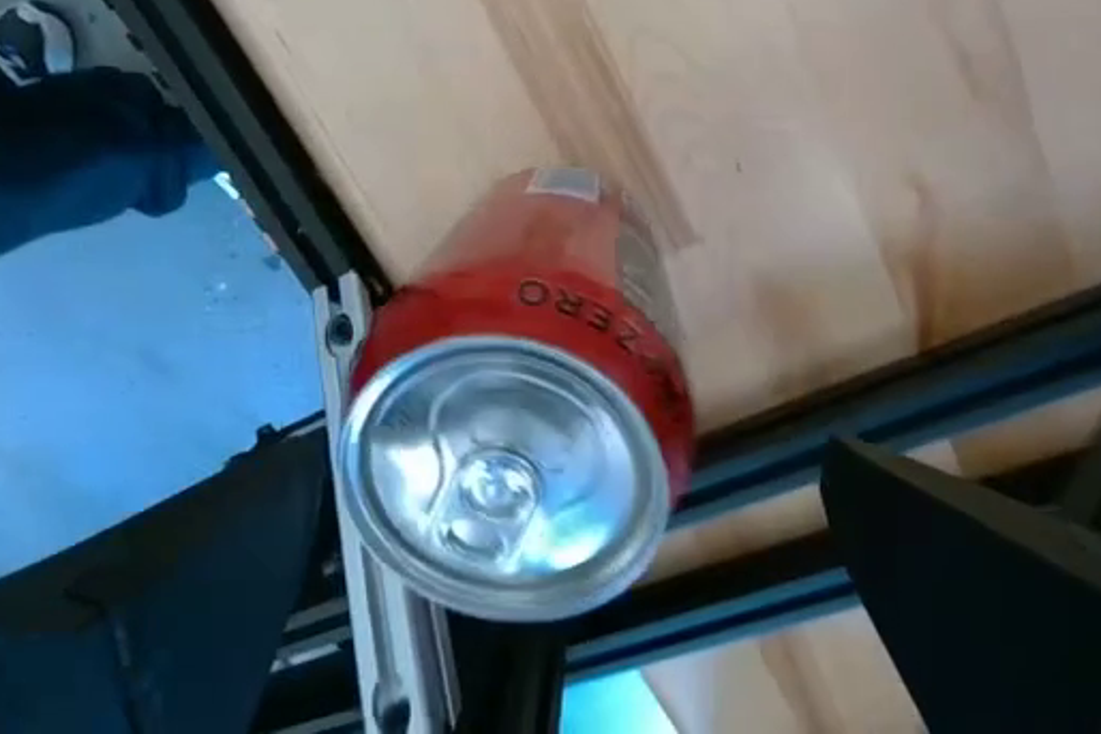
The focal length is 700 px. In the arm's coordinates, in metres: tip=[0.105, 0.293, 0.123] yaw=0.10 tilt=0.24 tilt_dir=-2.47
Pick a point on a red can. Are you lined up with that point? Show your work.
Red can: pixel (519, 418)
Where the gripper would land: (590, 457)
Gap right in the picture ≈ -0.012 m
Gap up in the picture ≈ 0.006 m
Picture right, in the arm's axes = (cos(yaw), sin(yaw)) = (cos(0.10), sin(0.10)) = (0.995, 0.100)
Picture up, in the arm's axes = (-sin(yaw), cos(yaw)) = (-0.100, 0.995)
Move = gap right × picture right + gap up × picture up = -0.012 × (0.995, 0.100) + 0.006 × (-0.100, 0.995) = (-0.013, 0.005) m
New position = tip + move = (0.105, 0.293) + (-0.013, 0.005) = (0.092, 0.298) m
Distance to move = √((-0.013)² + 0.005²) = 0.014 m
Lined up (within 0.02 m)? 0.014 < 0.02, so yes
